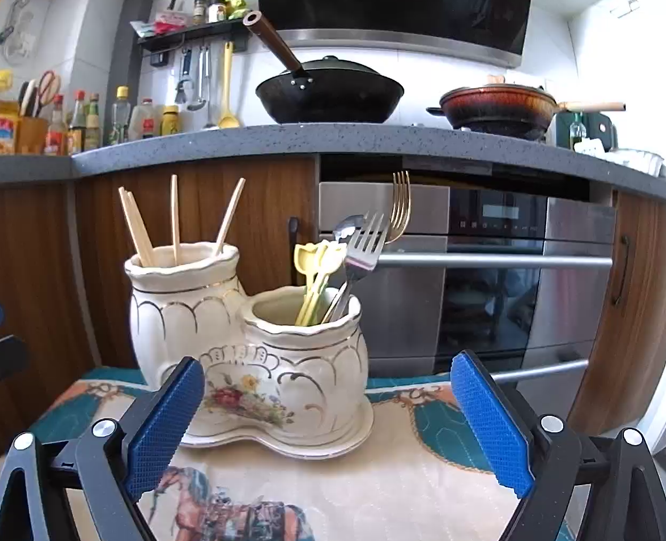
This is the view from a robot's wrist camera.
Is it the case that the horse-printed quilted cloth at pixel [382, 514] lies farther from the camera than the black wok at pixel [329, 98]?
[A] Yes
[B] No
[B]
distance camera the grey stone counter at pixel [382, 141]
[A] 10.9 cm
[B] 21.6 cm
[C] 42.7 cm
[C]
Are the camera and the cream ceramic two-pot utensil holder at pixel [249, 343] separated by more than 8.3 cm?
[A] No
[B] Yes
[B]
